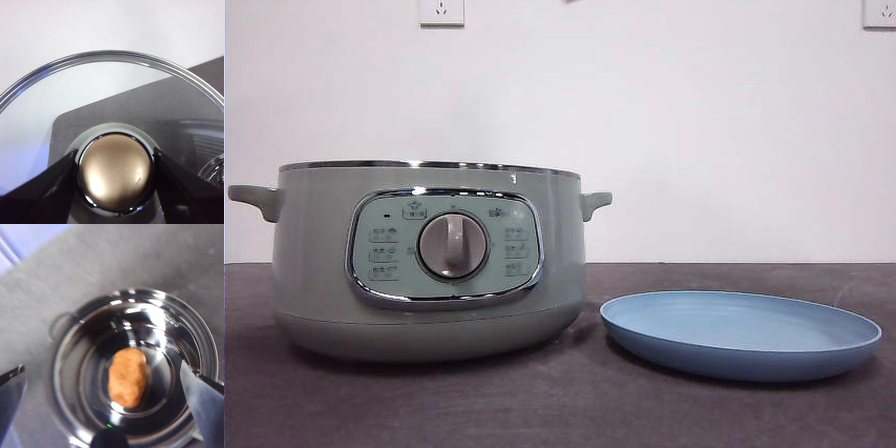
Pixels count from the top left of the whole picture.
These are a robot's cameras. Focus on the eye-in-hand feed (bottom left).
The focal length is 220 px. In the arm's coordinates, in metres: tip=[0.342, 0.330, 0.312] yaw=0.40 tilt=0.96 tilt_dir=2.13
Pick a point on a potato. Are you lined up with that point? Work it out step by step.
Potato: at (127, 377)
Where the gripper would land, going straight down: (143, 437)
Offset right in the picture ≈ -0.009 m
Offset up in the picture ≈ 0.066 m
Picture right, in the arm's axes = (cos(yaw), sin(yaw)) = (cos(0.40), sin(0.40)) = (0.921, 0.389)
Picture up, in the arm's axes = (-sin(yaw), cos(yaw)) = (-0.389, 0.921)
Move = offset right * picture right + offset up * picture up = -0.009 * (0.921, 0.389) + 0.066 * (-0.389, 0.921) = (-0.034, 0.057) m
Target = tip + move = (0.342, 0.330) + (-0.034, 0.057) = (0.308, 0.387) m
Length of the move = sqrt((-0.034)^2 + 0.057^2) = 0.066 m
Lined up (within 0.02 m)? 0.066 >= 0.02, so no
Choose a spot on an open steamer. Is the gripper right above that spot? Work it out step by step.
Open steamer: at (86, 334)
Where the gripper would land, going straight down: (143, 437)
Offset right in the picture ≈ -0.076 m
Offset up in the picture ≈ 0.151 m
Picture right, in the arm's axes = (cos(yaw), sin(yaw)) = (cos(0.40), sin(0.40)) = (0.921, 0.389)
Picture up, in the arm's axes = (-sin(yaw), cos(yaw)) = (-0.389, 0.921)
Move = offset right * picture right + offset up * picture up = -0.076 * (0.921, 0.389) + 0.151 * (-0.389, 0.921) = (-0.129, 0.110) m
Target = tip + move = (0.342, 0.330) + (-0.129, 0.110) = (0.213, 0.440) m
Length of the move = sqrt((-0.129)^2 + 0.110^2) = 0.170 m
Lined up (within 0.02 m)? 0.170 >= 0.02, so no
